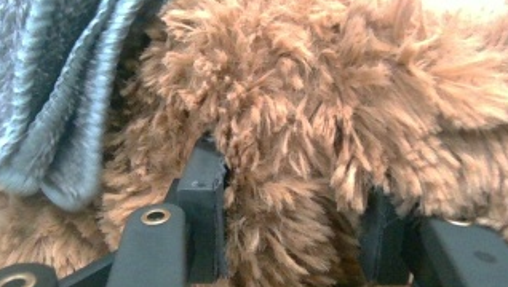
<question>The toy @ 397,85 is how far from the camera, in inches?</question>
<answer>2.9in</answer>
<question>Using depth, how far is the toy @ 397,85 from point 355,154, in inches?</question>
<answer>0.7in</answer>
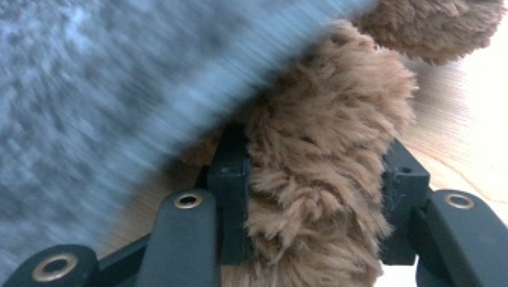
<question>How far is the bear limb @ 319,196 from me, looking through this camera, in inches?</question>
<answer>2.9in</answer>
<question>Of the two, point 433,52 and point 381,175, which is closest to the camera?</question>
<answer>point 381,175</answer>
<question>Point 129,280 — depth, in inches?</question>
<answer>2.6in</answer>
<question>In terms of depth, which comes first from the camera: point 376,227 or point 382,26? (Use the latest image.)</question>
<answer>point 376,227</answer>
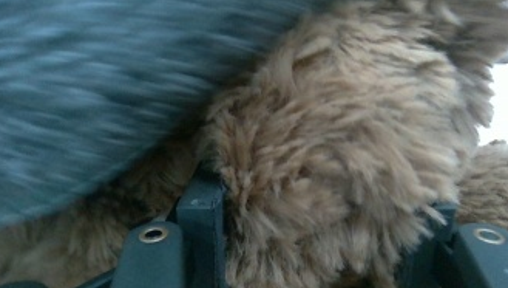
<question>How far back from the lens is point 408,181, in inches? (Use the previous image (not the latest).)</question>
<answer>2.8in</answer>
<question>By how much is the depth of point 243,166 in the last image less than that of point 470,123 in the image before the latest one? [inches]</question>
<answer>3.7in</answer>
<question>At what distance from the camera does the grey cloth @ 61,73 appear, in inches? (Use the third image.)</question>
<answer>2.9in</answer>
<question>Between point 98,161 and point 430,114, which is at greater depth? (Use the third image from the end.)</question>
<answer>point 98,161</answer>
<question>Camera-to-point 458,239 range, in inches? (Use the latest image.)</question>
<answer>2.6in</answer>
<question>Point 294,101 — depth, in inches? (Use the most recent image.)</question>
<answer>3.0in</answer>
